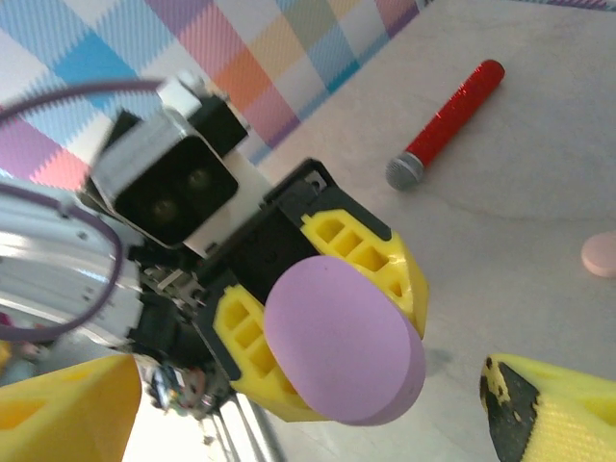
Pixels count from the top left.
Would the hand remain short of the pink disc at 599,253 following a 4in forward move along its axis?
[A] Yes
[B] No
=> A
How far is the case at 342,337 from my fingertips?
[A] 2.0in
[B] 4.0in
[C] 1.0in
=> C
Give the horizontal offset in the image from the fingertips to the pink disc at 599,253.
[A] 10.9in right
[B] 10.9in left
=> A
